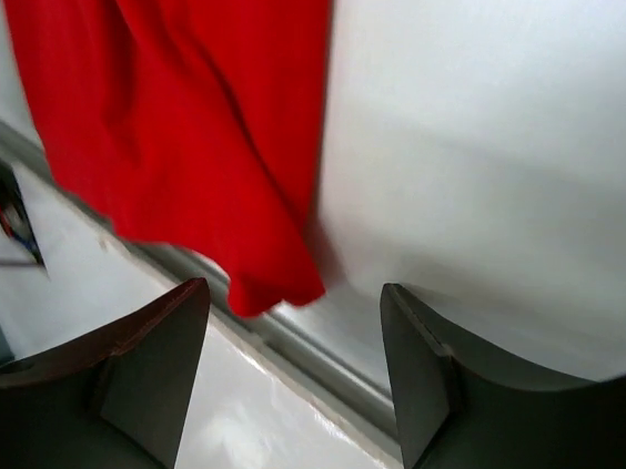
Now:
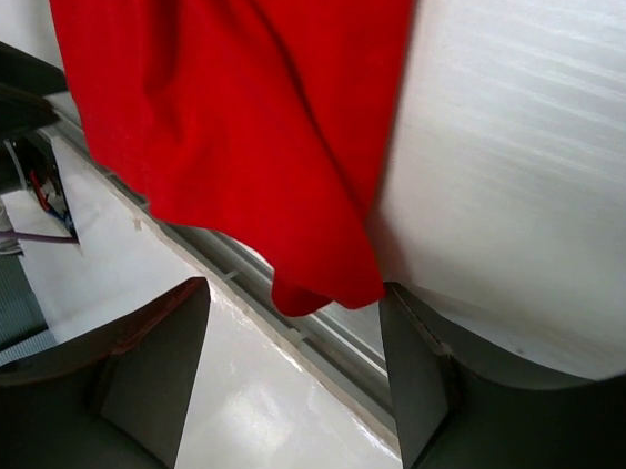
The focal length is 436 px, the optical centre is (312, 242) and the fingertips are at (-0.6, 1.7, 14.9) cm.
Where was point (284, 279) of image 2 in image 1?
[238, 285]
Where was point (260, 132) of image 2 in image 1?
[211, 156]
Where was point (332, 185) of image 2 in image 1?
[275, 199]
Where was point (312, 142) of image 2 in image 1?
[256, 163]
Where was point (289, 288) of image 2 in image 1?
[243, 292]
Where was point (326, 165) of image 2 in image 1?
[269, 182]
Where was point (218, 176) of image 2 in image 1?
[175, 196]
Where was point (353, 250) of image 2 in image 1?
[297, 255]
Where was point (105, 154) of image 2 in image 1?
[70, 180]
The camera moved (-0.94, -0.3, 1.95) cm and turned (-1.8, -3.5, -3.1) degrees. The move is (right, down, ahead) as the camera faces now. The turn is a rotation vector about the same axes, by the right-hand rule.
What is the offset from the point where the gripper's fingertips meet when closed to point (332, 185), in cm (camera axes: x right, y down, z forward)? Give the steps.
In image 1: (275, 199)
Lens distortion: small
With the camera's turn undone = (275, 199) rotated by (1.8, 3.5, 3.1) degrees = (304, 184)
Disparity in x = 304 - 332 = -28 px
Pixels from centre = 304 - 312 = -8 px
Depth = (focal length * move right - pixels from centre * move ahead) / disparity = (436 * (-0.94) - (-8) * 1.95) / (-28) = (-409.84 - (-15.6)) / (-28) = -394.24 / (-28) = 14.1 cm
Right of the camera = (x - centre x) * depth / focal length = (332 - 312) * 14.1 / 436 = 0.6 cm
Down from the camera = (y - centre y) * depth / focal length = (185 - 242) * 14.1 / 436 = -1.8 cm
From the fingertips = (right, down, depth) - fingertips = (0.6, -1.8, 14.1) - (-0.6, 1.7, 14.9) = (1.2, -3.5, -0.8) cm
Would the fingertips close on that exact spot? no
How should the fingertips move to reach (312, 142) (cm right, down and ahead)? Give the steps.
In image 1: (256, 163)
Lens distortion: small
With the camera's turn undone = (256, 163) rotated by (1.8, 3.5, 3.1) degrees = (287, 147)
Disparity in x = 287 - 312 = -25 px
Pixels from centre = 287 - 312 = -25 px
Depth = (focal length * move right - pixels from centre * move ahead) / disparity = (436 * (-0.94) - (-25) * 1.95) / (-25) = (-409.84 - (-48.75)) / (-25) = -361.09 / (-25) = 14.4 cm
Right of the camera = (x - centre x) * depth / focal length = (312 - 312) * 14.4 / 436 = 0.0 cm
Down from the camera = (y - centre y) * depth / focal length = (142 - 242) * 14.4 / 436 = -3.3 cm
From the fingertips = (right, down, depth) - fingertips = (0.0, -3.3, 14.4) - (-0.6, 1.7, 14.9) = (0.6, -5.0, -0.5) cm
Would the fingertips close on that exact spot? no
